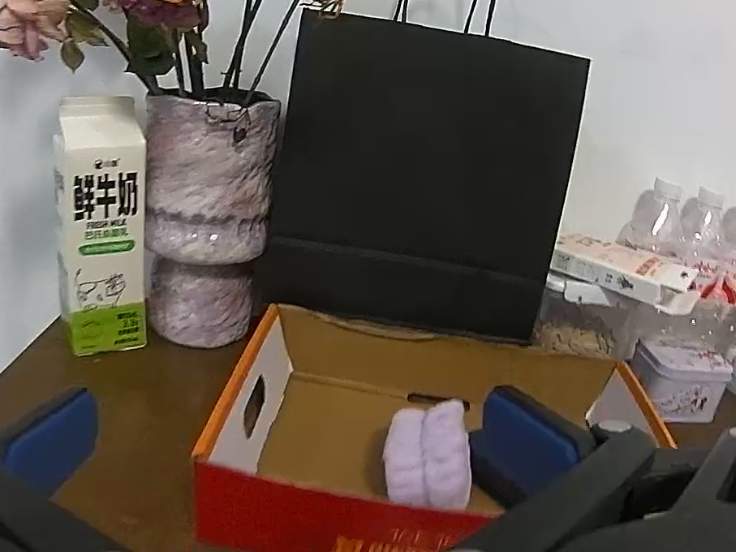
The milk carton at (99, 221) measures 7.5cm across.
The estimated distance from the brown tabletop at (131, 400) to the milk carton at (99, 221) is 15.7cm.
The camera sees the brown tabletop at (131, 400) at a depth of 49.0cm.
